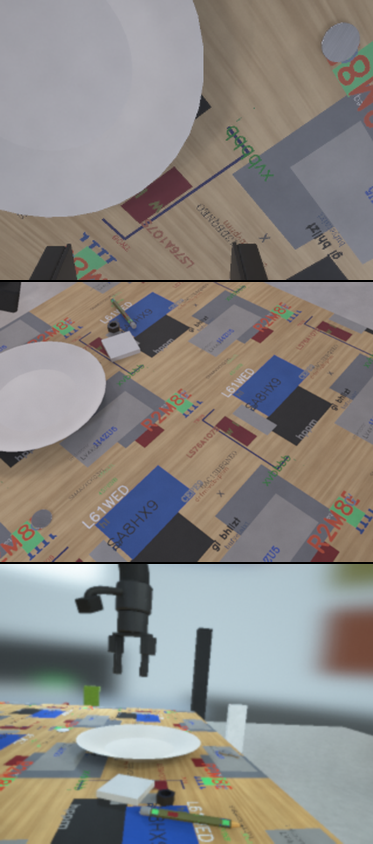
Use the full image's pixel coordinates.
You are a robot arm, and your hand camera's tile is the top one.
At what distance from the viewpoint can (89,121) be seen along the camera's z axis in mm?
237

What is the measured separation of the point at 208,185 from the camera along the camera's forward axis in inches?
10.40

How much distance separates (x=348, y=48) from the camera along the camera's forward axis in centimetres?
22.7

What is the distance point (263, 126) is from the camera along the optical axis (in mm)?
247

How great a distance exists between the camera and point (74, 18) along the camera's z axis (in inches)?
8.32

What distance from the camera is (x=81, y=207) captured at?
244mm
